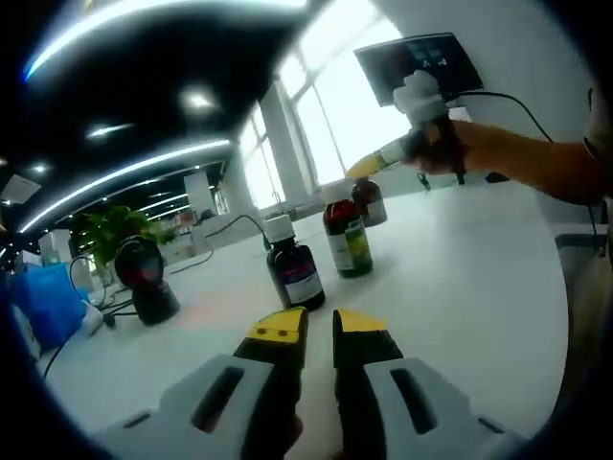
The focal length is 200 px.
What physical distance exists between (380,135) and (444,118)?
1625mm

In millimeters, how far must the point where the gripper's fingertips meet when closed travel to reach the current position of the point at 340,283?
147

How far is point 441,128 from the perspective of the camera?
0.200 meters

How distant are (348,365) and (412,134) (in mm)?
254

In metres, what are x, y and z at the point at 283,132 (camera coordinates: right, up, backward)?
(-0.415, 1.277, -2.616)

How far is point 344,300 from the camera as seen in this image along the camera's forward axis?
21.8 centimetres

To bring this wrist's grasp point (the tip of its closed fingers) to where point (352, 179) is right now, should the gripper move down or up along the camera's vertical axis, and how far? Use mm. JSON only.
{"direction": "up", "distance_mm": 118}

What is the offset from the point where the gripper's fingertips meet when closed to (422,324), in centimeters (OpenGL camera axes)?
(9.2, -3.1, -0.8)

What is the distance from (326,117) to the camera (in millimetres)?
2051

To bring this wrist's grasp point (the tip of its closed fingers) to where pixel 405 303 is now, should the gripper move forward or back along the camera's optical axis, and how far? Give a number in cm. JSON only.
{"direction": "forward", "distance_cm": 4.8}

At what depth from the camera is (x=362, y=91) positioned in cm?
156.6

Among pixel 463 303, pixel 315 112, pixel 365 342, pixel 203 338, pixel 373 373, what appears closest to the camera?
pixel 373 373

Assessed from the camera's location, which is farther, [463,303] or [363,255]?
[363,255]

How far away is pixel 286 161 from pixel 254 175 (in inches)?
65.53

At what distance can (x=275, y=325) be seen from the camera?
0.304ft

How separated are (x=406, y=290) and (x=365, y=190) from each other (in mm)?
162

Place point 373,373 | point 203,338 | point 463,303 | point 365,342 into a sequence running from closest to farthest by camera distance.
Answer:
point 373,373
point 365,342
point 463,303
point 203,338

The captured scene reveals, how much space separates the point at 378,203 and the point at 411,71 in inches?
39.10

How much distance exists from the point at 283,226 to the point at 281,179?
296.4cm

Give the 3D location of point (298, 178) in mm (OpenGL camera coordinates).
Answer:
(-190, 601, -2635)

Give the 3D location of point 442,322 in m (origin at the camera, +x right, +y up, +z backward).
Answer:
(0.103, -0.078, -0.124)

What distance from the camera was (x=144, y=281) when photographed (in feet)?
0.735

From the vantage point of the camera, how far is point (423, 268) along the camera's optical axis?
0.224m

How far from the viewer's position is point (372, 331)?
0.280ft

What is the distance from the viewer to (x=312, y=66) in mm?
1882

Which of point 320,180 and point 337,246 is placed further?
point 320,180

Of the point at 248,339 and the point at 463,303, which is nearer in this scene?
the point at 248,339
